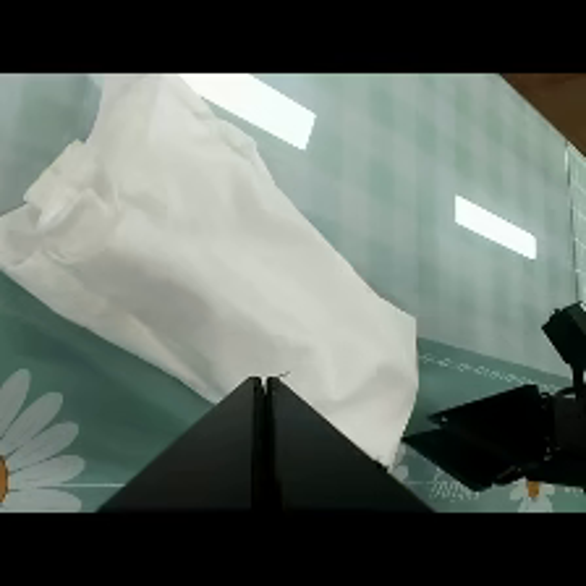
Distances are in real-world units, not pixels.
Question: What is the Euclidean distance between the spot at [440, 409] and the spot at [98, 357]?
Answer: Approximately 363 millimetres.

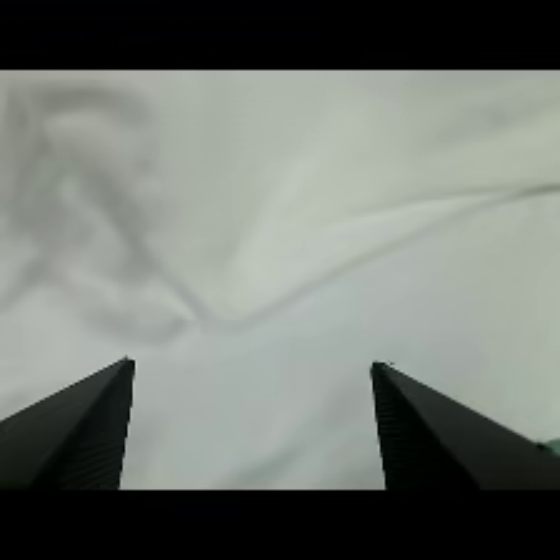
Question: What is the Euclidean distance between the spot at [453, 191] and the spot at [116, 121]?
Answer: Approximately 142 millimetres.

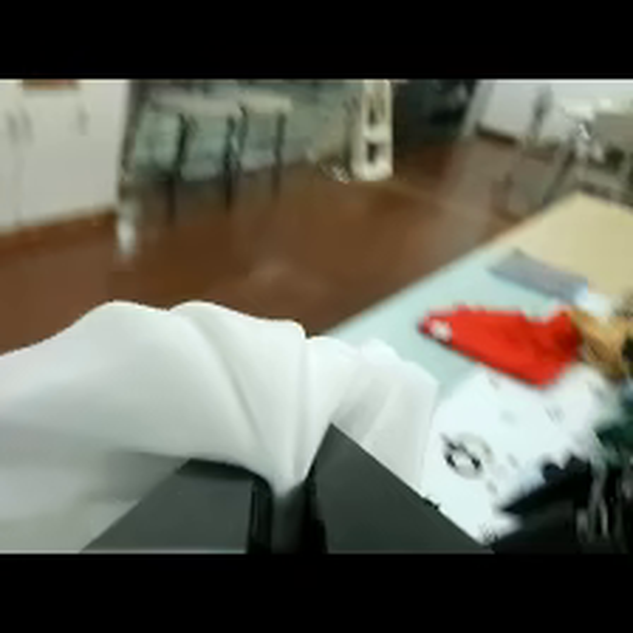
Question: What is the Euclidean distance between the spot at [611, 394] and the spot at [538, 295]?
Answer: Approximately 430 millimetres.

